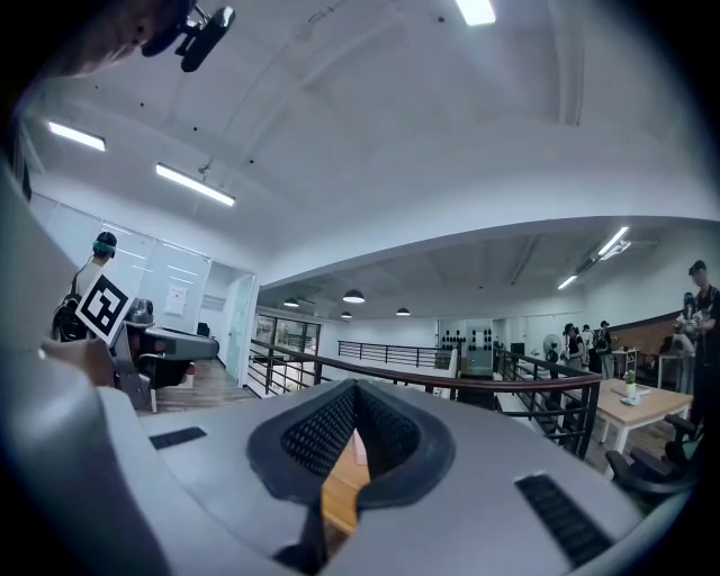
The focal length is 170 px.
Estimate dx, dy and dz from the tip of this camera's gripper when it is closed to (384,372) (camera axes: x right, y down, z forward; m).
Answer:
(0.232, 0.636, 1.305)

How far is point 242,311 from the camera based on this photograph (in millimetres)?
3177

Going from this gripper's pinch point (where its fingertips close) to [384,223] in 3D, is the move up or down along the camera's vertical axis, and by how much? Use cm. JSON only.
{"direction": "up", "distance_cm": 82.0}

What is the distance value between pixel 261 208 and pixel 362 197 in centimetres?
219.7

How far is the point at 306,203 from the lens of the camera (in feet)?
9.554

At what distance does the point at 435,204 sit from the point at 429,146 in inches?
38.27

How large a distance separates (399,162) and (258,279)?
3.290m

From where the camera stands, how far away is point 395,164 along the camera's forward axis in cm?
184.6

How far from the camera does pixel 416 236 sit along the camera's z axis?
1.455m

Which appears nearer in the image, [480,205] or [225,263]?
[480,205]

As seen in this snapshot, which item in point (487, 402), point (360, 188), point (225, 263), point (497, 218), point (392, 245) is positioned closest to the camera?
point (497, 218)

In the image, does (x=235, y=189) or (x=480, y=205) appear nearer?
(x=480, y=205)

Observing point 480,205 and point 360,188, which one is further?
point 360,188

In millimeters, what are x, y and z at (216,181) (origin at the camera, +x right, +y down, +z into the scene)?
(-2505, -1998, 2136)

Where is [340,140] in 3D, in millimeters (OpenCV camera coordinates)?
(-252, -2131, 1852)

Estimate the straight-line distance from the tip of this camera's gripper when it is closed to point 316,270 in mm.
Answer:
2331

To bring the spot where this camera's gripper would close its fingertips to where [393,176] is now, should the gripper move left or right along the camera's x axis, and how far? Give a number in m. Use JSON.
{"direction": "right", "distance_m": 0.433}

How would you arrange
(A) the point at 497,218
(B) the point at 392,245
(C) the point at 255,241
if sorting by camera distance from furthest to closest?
(C) the point at 255,241
(B) the point at 392,245
(A) the point at 497,218

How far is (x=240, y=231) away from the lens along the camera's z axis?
9.636 ft

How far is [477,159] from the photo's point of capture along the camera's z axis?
1216 millimetres

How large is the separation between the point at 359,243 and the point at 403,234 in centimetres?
52.7

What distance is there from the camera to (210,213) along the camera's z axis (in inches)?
94.86

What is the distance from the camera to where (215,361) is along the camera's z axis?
3861mm

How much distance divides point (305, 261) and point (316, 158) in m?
1.599

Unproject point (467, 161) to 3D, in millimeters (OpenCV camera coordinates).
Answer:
(1098, -1350, 1279)

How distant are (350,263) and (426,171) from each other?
1.380 m

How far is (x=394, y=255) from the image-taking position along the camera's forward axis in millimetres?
1733
